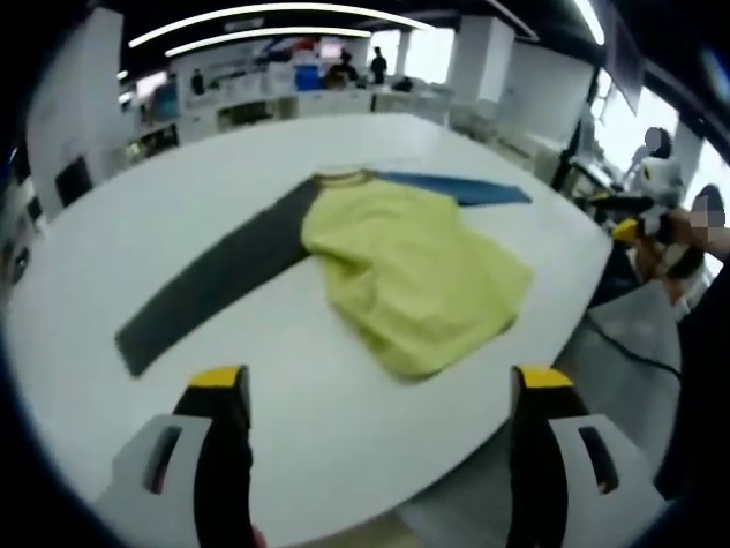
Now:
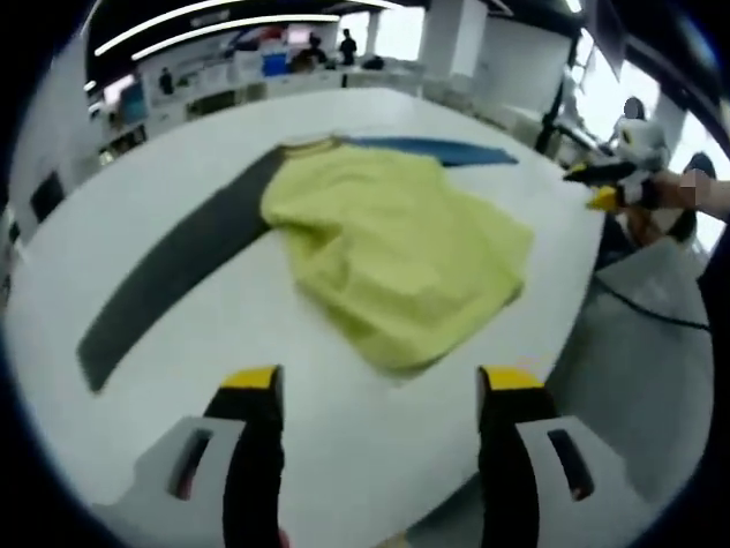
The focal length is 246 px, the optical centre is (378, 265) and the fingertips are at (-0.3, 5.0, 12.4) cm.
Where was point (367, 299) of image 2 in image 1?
[387, 321]
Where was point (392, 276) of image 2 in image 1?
[408, 304]
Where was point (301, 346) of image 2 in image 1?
[334, 355]
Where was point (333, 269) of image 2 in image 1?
[364, 297]
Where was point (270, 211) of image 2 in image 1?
[310, 240]
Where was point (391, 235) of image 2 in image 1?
[410, 270]
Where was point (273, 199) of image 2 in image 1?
[312, 228]
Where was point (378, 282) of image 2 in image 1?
[398, 308]
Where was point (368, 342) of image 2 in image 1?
[386, 355]
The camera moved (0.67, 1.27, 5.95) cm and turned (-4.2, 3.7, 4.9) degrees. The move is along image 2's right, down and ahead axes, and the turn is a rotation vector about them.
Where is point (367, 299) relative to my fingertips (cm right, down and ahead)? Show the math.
Same point in image 1: (387, 321)
Lens distortion: small
With the camera's turn undone = (387, 321) rotated by (4.2, -3.7, -4.9) degrees = (375, 302)
Shift in x = 375 − 367 = 8 px, too small to triangulate
Depth ≈ 19.6 cm
Right of the camera = (x − centre x) × depth / focal length = (367 − 378) × 19.6 / 246 = -0.9 cm
Down from the camera = (y − centre y) × depth / focal length = (299 − 265) × 19.6 / 246 = 2.7 cm
Offset = (right, down, depth) − fingertips = (-0.9, 2.7, 19.6) − (-0.3, 5.0, 12.4) = (-0.6, -2.3, 7.2) cm
Between the fingers? no
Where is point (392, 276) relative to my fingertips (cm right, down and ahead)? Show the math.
Same point in image 1: (408, 304)
Lens distortion: small
With the camera's turn undone = (408, 304) rotated by (4.2, -3.7, -4.9) degrees = (394, 284)
Shift in y = 284 − 276 = 8 px, too small to triangulate
Depth ≈ 22.3 cm
Right of the camera = (x − centre x) × depth / focal length = (392 − 378) × 22.3 / 246 = 1.3 cm
Down from the camera = (y − centre y) × depth / focal length = (276 − 265) × 22.3 / 246 = 1.0 cm
Offset = (right, down, depth) − fingertips = (1.3, 1.0, 22.3) − (-0.3, 5.0, 12.4) = (1.6, -4.0, 9.9) cm
Between the fingers? no
